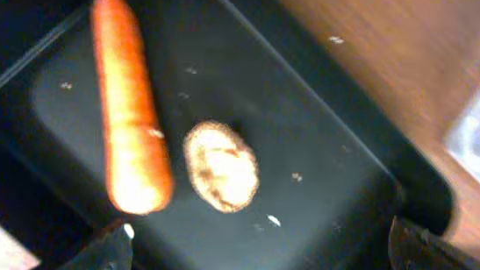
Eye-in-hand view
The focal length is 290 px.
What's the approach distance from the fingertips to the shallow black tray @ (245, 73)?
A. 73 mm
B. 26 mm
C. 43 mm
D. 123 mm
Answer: D
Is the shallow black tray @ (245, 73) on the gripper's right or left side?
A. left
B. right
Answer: A
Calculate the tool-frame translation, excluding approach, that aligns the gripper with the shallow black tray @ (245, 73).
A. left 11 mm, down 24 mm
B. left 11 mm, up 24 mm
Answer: B
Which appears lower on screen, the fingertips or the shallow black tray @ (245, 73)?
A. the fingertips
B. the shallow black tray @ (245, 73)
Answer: A
